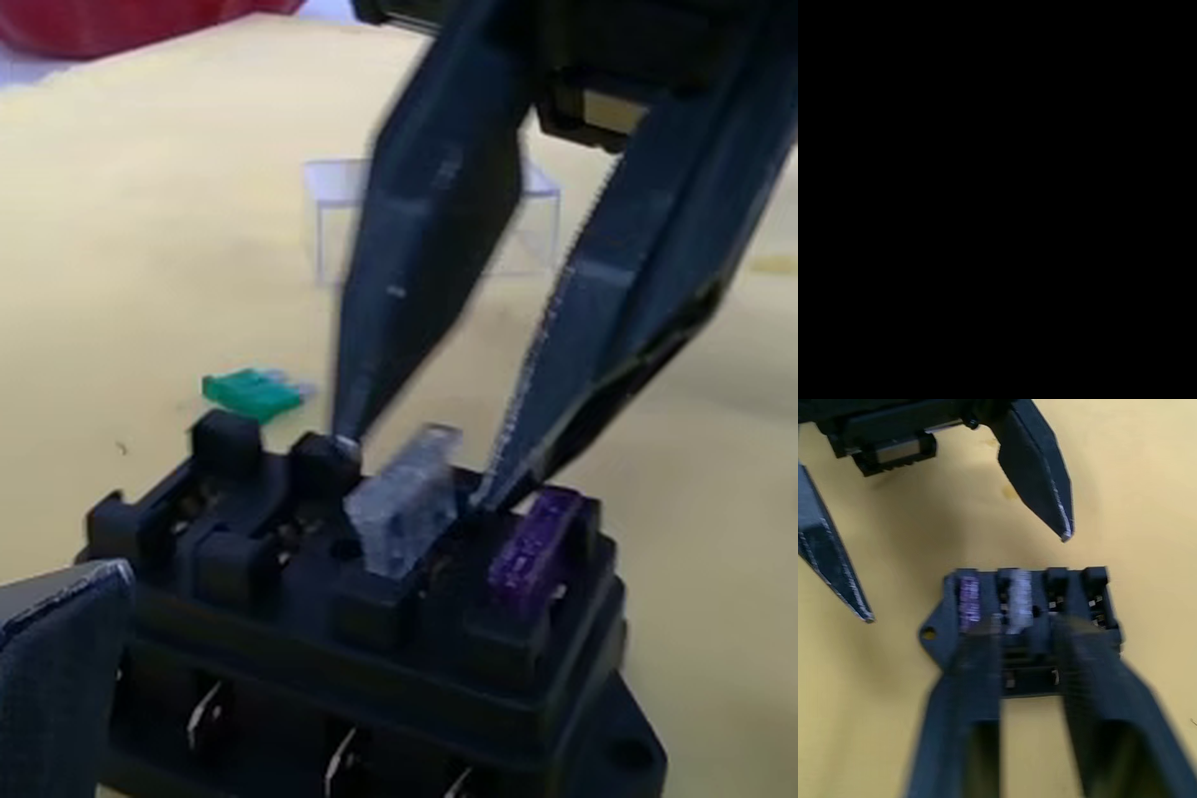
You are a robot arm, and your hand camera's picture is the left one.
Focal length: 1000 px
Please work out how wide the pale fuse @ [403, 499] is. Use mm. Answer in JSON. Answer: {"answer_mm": 11}
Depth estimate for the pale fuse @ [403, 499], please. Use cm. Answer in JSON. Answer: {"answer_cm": 12.1}
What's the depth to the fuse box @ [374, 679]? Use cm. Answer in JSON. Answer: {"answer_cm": 11.8}
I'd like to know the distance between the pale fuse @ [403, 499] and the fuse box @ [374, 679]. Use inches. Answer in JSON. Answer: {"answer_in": 0.9}
